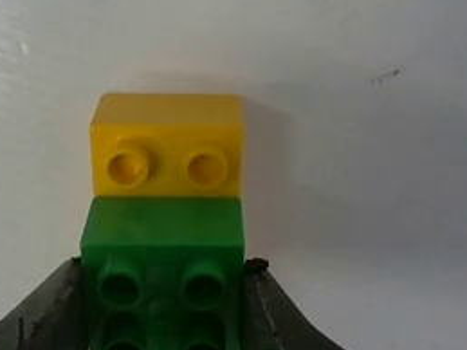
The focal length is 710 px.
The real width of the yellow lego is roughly three centimetres.
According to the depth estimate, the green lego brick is thirteen centimetres from the camera.
